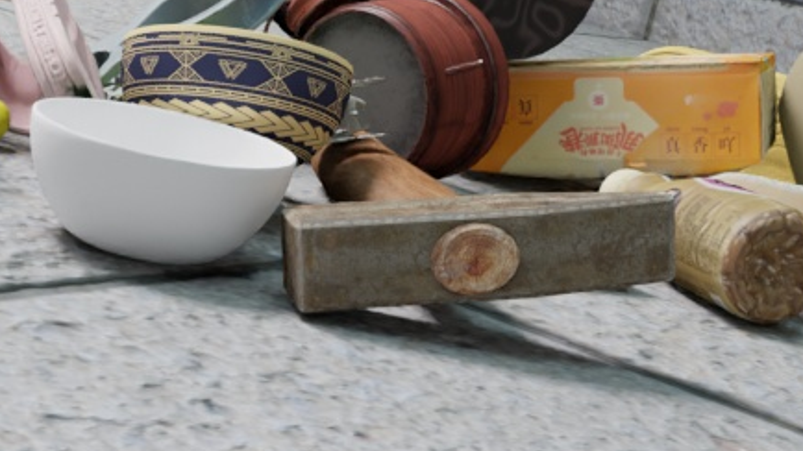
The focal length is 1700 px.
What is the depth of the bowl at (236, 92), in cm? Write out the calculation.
Opposite edges: (122, 40), (345, 115)
True size ≈ 11.3 cm
Size in the image = √((345 - 122)² + (115 - 40)²) = 235 px
Distance = focal length · true size / size in the image = 1700 · 11.3 / 235 = 81.7 cm
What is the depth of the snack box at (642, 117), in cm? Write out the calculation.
Opposite edges: (502, 125), (774, 115)
True size ≈ 17.8 cm
Size in the image = √((774 - 502)² + (125 - 115)²) = 272 px
Distance = focal length · true size / size in the image = 1700 · 17.8 / 272 = 111.2 cm
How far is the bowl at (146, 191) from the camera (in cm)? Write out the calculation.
Opposite edges: (29, 134), (289, 186)
True size ≈ 11.3 cm
Size in the image = √((289 - 29)² + (186 - 134)²) = 265 px
Distance = focal length · true size / size in the image = 1700 · 11.3 / 265 = 72.5 cm
